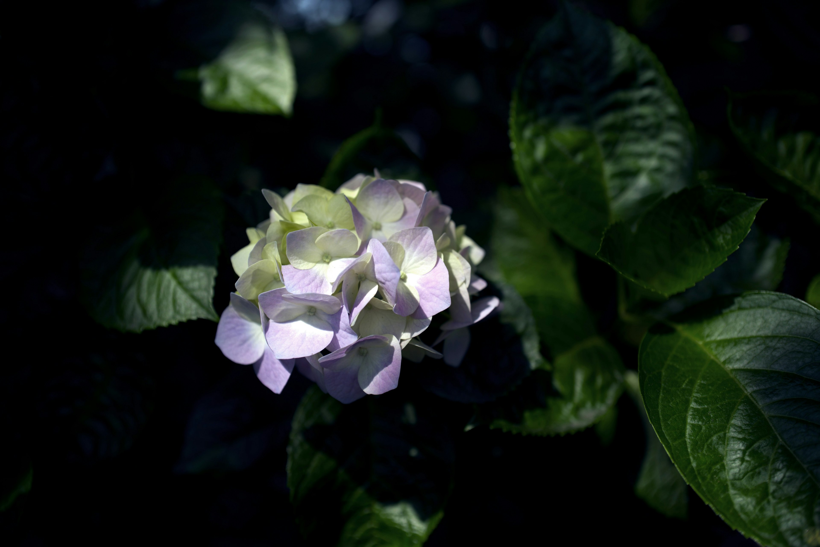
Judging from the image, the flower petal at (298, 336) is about 23 mm long.
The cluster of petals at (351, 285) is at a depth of 192 mm.
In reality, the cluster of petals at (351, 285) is 99 mm wide.
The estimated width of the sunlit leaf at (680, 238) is 37 mm.
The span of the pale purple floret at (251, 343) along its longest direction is 37 mm.
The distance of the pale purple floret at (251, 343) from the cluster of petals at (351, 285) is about 48 mm.
